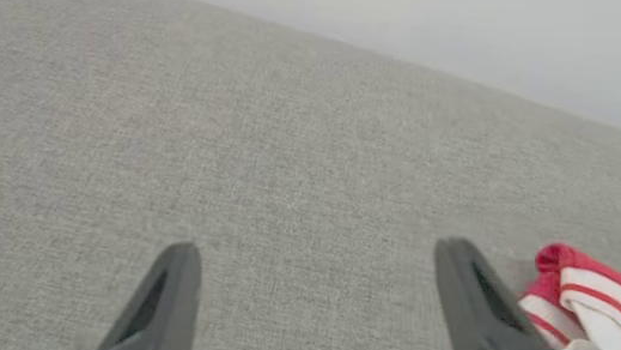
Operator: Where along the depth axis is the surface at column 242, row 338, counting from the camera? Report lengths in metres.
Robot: It's 0.211 m away.
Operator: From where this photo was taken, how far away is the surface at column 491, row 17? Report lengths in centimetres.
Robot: The surface at column 491, row 17 sits about 56.2 cm away.
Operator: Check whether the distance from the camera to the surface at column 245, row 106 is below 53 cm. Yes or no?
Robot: Yes
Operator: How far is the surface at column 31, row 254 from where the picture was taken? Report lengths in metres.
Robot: Maybe 0.223 m.
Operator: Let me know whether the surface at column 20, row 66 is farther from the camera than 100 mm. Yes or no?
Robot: Yes
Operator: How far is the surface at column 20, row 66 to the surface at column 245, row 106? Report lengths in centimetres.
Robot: 12.0 cm
